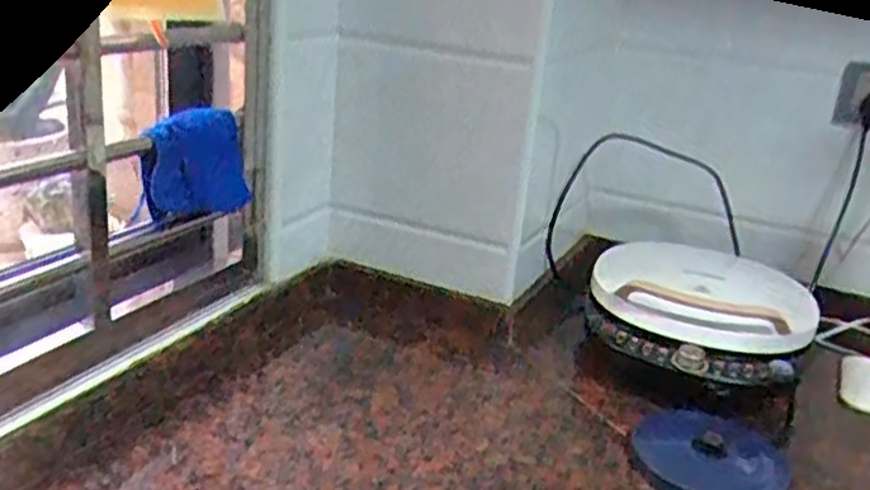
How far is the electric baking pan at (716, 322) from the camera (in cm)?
101.1
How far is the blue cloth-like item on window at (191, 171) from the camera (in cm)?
87.4
